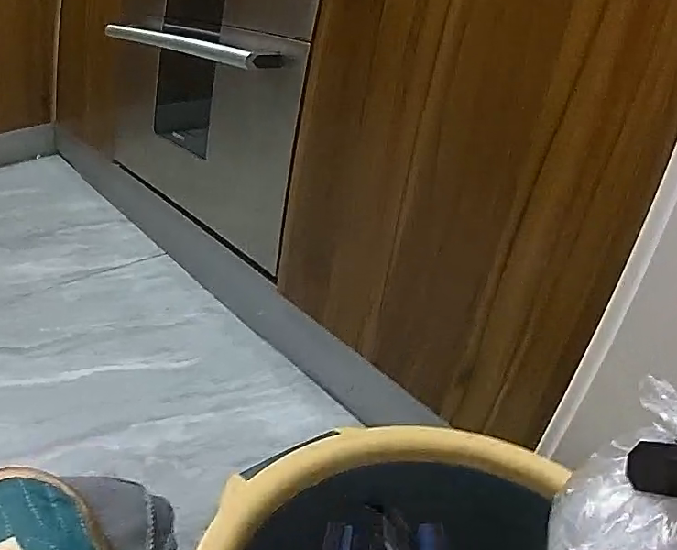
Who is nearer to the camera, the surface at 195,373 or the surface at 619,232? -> The surface at 619,232 is the nearer one.
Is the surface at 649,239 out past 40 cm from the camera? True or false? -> False
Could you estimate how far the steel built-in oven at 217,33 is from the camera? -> The depth is 73.3 cm.
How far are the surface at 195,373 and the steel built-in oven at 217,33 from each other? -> About 47.2 cm, straight-line.
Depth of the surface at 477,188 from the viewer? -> I'd say 48.3 cm.
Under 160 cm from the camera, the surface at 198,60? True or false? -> True
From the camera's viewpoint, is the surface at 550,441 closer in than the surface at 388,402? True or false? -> True
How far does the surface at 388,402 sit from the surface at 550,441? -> About 30.3 cm.
